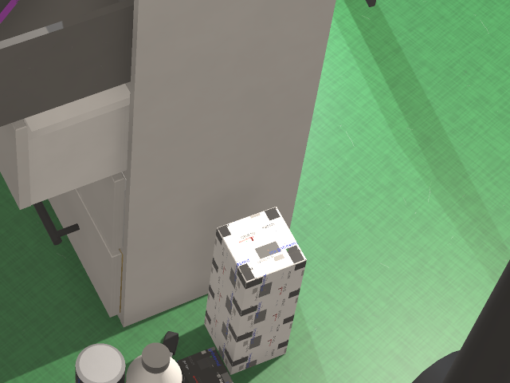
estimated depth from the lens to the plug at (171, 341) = 186 cm
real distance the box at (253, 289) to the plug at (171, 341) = 20 cm
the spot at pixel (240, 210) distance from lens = 178 cm
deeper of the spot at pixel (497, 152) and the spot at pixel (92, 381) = the spot at pixel (497, 152)
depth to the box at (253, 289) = 170 cm
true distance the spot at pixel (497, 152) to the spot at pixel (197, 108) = 62 cm
